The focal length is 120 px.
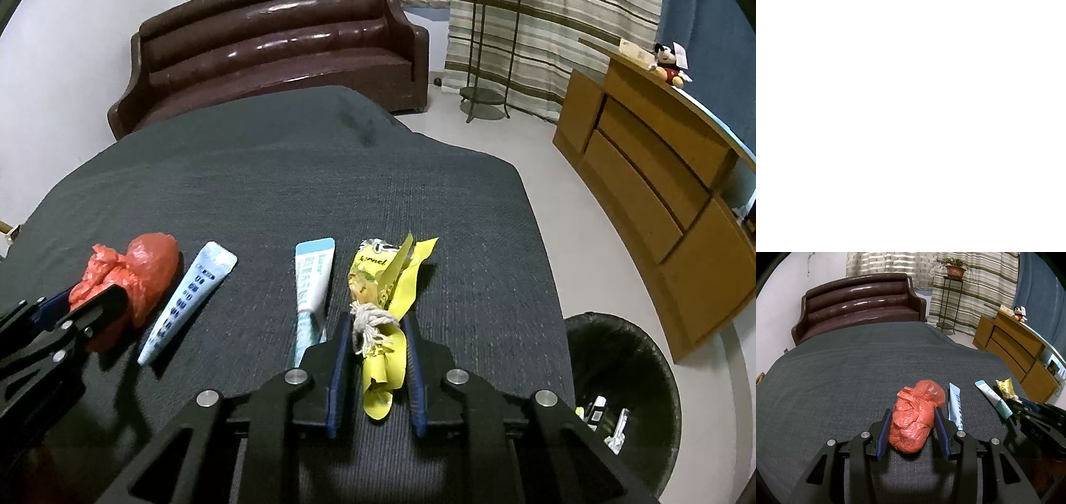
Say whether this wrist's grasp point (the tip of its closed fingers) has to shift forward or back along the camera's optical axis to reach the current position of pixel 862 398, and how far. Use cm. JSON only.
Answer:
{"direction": "forward", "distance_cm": 3.0}

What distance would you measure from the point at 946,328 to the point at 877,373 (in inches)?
65.81

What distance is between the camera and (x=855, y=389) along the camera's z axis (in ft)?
0.559

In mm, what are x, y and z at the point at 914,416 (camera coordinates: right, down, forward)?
(1, 30, 105)

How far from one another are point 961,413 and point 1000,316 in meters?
1.364

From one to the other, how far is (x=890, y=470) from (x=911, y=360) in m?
0.189

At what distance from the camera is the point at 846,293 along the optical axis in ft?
3.836

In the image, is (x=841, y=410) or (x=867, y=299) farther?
(x=867, y=299)

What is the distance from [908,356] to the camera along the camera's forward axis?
0.779ft

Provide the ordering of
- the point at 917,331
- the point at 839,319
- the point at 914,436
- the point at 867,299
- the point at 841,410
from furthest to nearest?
the point at 867,299 > the point at 839,319 > the point at 917,331 > the point at 841,410 > the point at 914,436

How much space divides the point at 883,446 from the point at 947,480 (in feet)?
0.277

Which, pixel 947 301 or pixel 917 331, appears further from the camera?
pixel 947 301

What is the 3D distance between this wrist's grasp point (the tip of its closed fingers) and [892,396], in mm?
49

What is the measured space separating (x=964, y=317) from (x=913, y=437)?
2024 millimetres

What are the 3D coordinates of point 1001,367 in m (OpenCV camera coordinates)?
(0.228, -0.040, 0.246)

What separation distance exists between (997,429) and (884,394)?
0.179 m

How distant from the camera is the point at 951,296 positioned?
141.4 cm

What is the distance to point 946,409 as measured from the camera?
0.158 metres

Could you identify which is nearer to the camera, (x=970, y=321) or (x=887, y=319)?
(x=887, y=319)

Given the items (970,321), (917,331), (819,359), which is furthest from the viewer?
(970,321)

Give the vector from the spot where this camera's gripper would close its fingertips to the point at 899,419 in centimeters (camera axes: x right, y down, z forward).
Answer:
(-1.3, -0.2, -2.6)

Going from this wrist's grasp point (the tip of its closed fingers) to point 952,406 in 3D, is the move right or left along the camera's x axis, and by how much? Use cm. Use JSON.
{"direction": "right", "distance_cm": 5.3}

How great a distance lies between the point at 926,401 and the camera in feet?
0.407

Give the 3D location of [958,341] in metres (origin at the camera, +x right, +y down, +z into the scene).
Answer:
(0.642, -0.590, 1.550)

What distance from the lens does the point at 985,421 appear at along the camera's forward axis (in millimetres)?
146

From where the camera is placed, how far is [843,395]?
0.524ft

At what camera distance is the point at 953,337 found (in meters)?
1.622
